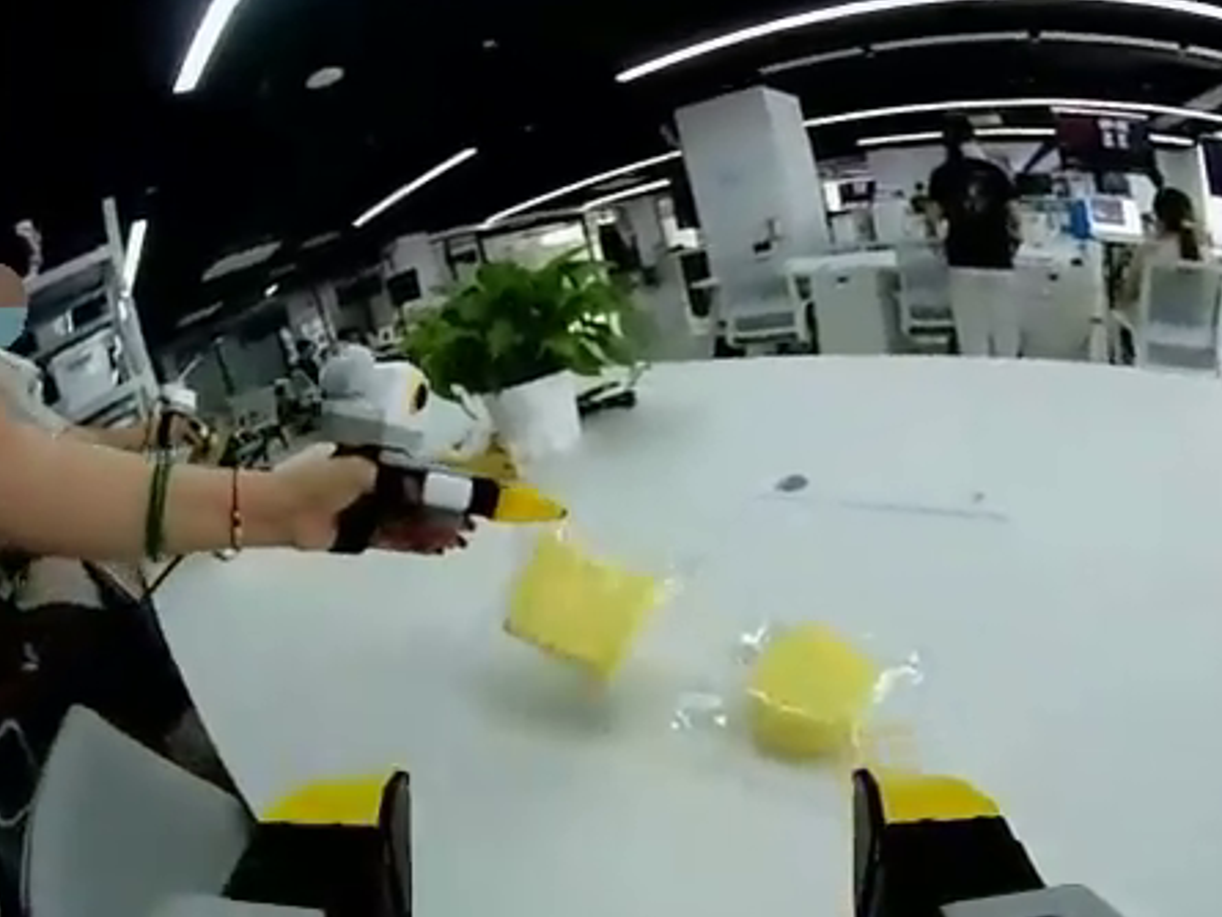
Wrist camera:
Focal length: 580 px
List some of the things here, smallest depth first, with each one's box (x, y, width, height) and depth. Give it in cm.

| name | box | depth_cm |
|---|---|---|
| green potted plant | [404, 250, 233, 206] | 79.7 |
| white office chair | [895, 244, 61, 110] | 260.6 |
| white office chair | [717, 258, 93, 91] | 329.6 |
| black computer monitor | [387, 269, 36, 38] | 552.0 |

